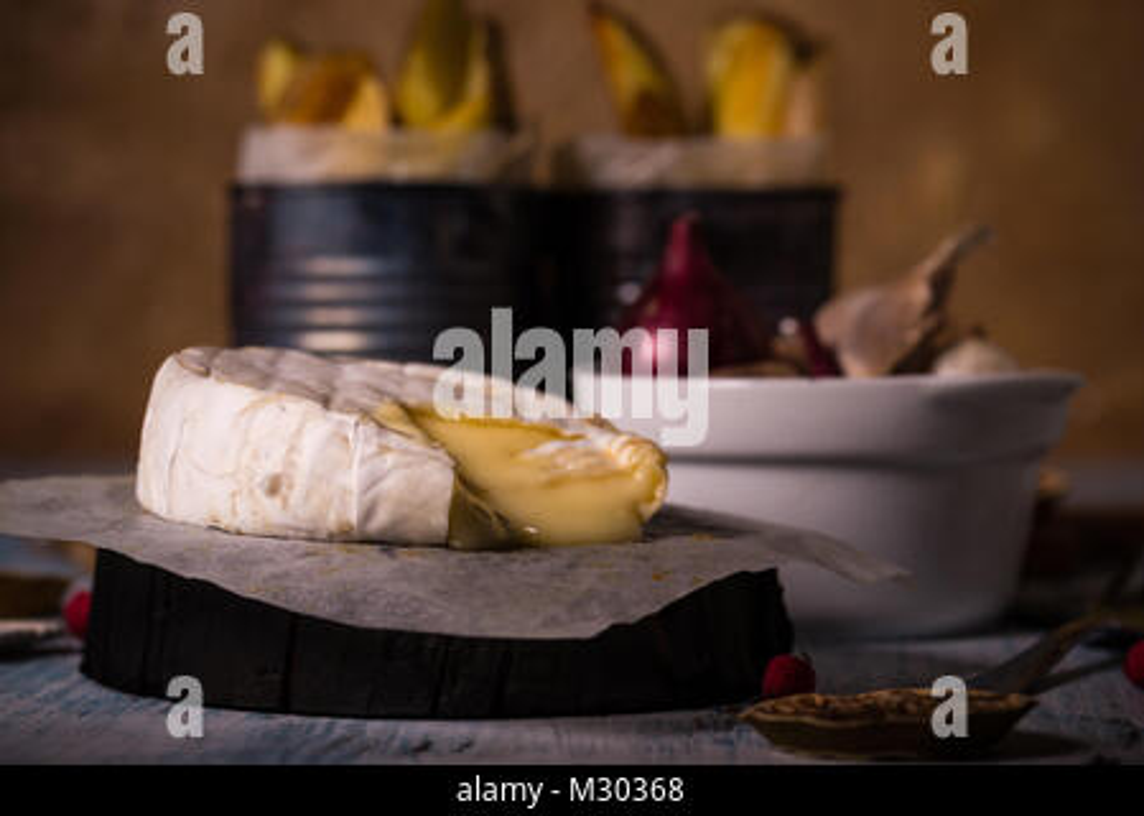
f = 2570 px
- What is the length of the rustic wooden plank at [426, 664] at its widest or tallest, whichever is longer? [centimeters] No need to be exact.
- Roughly 15 cm.
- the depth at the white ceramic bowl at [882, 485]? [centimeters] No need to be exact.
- Roughly 66 cm.
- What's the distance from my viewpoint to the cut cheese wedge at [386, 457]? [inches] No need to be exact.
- Roughly 22 in.
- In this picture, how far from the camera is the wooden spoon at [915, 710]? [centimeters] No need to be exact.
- Roughly 52 cm.
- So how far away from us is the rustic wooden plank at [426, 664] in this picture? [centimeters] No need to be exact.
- Roughly 54 cm.
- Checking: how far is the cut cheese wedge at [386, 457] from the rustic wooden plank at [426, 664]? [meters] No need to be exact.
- Roughly 0.05 m.
